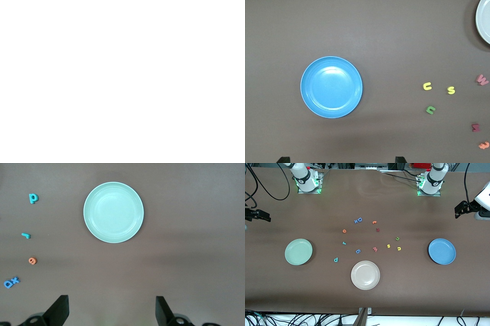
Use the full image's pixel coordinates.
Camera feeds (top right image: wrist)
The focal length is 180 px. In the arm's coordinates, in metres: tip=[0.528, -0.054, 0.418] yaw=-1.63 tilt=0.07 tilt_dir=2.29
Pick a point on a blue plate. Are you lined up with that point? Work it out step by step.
Blue plate: at (331, 87)
Going straight down, the gripper lands at: (357, 95)
Error right in the image ≈ -0.086 m
Error up in the image ≈ 0.029 m
Image right, in the arm's axes = (cos(yaw), sin(yaw)) = (cos(-1.63), sin(-1.63)) = (-0.059, -0.998)
Image up, in the arm's axes = (-sin(yaw), cos(yaw)) = (0.998, -0.059)
Move = error right * image right + error up * image up = -0.086 * (-0.059, -0.998) + 0.029 * (0.998, -0.059) = (0.034, 0.084) m
Target = tip + move = (0.528, -0.054) + (0.034, 0.084) = (0.562, 0.030) m
Length of the move = sqrt(0.034^2 + 0.084^2) = 0.091 m
Lined up (within 0.02 m)? 0.091 >= 0.02, so no
